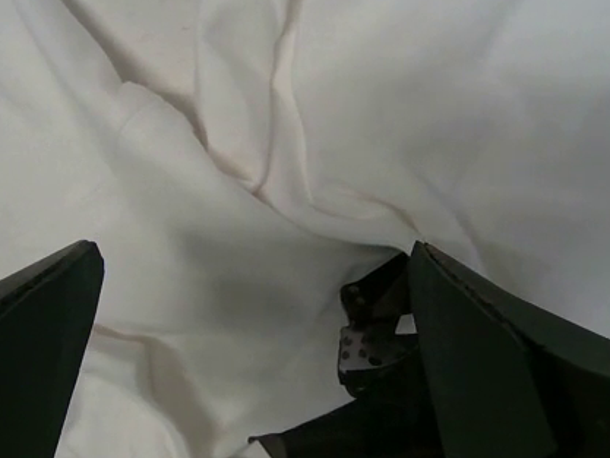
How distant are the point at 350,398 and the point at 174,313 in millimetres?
72

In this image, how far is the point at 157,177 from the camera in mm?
203

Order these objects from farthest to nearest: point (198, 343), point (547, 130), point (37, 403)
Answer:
point (198, 343) > point (547, 130) > point (37, 403)

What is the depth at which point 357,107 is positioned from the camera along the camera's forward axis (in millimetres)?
180

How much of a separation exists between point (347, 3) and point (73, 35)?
0.316 feet

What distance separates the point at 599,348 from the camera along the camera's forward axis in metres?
0.085

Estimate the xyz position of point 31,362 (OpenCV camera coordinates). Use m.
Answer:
(-0.052, 0.025, 0.108)

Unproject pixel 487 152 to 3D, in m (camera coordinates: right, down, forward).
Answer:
(0.055, -0.023, 0.175)

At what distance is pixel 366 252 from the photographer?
0.636 ft

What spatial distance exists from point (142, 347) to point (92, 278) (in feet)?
0.298

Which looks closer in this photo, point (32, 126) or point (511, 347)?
point (511, 347)

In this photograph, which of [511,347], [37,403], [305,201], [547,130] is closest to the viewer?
[511,347]

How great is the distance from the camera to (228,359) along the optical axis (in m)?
0.220

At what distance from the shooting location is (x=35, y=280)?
0.365ft

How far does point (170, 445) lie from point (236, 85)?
0.150 meters

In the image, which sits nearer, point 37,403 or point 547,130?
point 37,403

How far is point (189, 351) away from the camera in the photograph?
0.731ft

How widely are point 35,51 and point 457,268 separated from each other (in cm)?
16.5

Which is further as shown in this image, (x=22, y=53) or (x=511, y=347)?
(x=22, y=53)

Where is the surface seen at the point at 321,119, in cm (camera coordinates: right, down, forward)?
(0.5, -3.5, 18.3)

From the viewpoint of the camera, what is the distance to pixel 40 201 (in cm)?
21.7

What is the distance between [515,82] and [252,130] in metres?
0.083

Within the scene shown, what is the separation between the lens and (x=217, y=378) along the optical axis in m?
0.224
